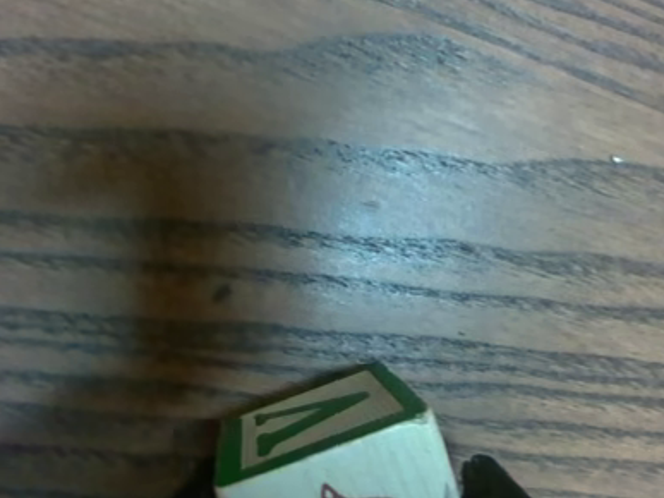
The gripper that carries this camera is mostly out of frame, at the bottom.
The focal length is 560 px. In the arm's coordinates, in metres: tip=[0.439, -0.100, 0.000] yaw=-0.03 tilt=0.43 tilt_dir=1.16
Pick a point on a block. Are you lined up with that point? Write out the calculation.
Block: pixel (323, 430)
Spot straight below the gripper: (334, 487)
Error right in the picture ≈ -0.003 m
Error up in the picture ≈ 0.014 m
Picture right, in the arm's axes = (cos(yaw), sin(yaw)) = (cos(-0.03), sin(-0.03)) = (1.000, -0.030)
Picture up, in the arm's axes = (-sin(yaw), cos(yaw)) = (0.030, 1.000)
Move = error right · picture right + error up · picture up = -0.003 · (1.000, -0.030) + 0.014 · (0.030, 1.000) = (-0.003, 0.014) m
Target = tip + move = (0.439, -0.100) + (-0.003, 0.014) = (0.436, -0.086) m
Length of the move = √((-0.003)² + 0.014²) = 0.014 m
Lined up (within 0.02 m)? 0.014 < 0.02, so yes
